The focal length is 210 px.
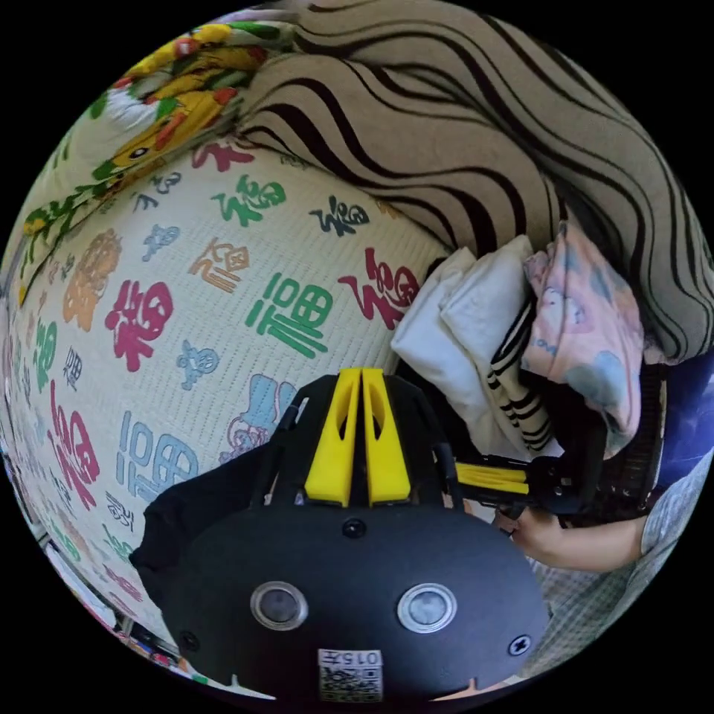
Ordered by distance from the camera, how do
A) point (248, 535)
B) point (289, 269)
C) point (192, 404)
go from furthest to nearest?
1. point (289, 269)
2. point (192, 404)
3. point (248, 535)

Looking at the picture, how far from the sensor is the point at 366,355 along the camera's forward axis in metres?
0.255

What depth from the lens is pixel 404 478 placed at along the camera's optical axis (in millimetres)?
64

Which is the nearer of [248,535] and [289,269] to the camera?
[248,535]

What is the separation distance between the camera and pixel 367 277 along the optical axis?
0.263 metres

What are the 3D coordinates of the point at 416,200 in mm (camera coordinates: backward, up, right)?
(-246, 244, 85)

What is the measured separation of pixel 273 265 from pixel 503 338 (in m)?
0.278

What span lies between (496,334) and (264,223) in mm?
314

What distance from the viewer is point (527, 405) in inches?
7.30

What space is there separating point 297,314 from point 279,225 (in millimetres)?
132

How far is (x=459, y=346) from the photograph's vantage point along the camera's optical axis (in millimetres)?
196

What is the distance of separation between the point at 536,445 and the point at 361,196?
1.437 feet

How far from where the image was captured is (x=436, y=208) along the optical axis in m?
0.244

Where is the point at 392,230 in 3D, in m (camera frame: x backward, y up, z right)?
(-0.281, 0.208, 0.051)

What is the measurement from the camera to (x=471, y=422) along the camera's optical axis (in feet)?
0.731

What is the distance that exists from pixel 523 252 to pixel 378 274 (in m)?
0.202

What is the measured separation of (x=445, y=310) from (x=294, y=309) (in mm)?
165

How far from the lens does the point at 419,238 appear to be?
11.70 inches

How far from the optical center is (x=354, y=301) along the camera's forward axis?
256mm

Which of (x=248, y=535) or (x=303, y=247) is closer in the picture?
(x=248, y=535)

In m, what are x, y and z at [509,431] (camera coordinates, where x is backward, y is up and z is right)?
(-0.227, -0.088, 0.200)

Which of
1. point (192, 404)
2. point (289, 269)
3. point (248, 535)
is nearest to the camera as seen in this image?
point (248, 535)

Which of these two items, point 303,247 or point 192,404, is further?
point 303,247
